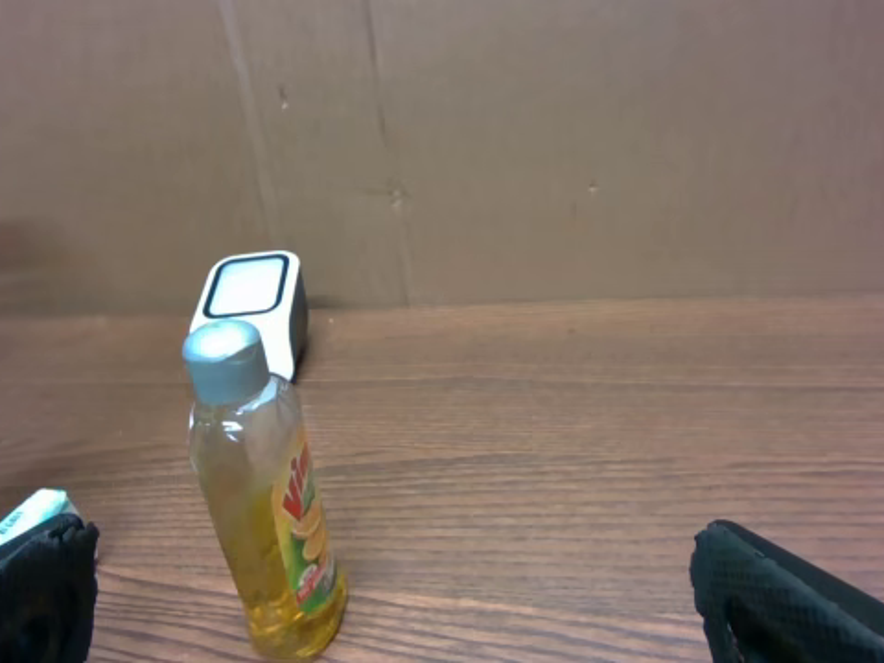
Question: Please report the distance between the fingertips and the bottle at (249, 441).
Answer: 161 millimeters

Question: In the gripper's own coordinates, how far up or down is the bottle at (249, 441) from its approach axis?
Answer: 71 millimeters down

